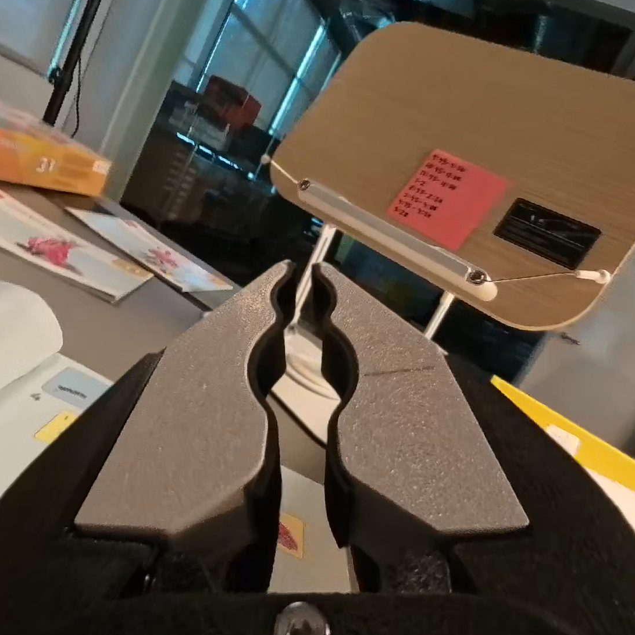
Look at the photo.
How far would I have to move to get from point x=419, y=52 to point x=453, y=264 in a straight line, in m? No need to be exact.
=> 0.26 m
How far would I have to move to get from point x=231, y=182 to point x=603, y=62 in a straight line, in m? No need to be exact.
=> 3.19 m
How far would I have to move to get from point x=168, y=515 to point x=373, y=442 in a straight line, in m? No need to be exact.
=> 0.03 m
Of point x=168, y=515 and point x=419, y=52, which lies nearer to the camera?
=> Point x=168, y=515
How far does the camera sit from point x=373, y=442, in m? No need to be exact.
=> 0.08 m
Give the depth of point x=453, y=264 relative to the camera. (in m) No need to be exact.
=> 0.38 m
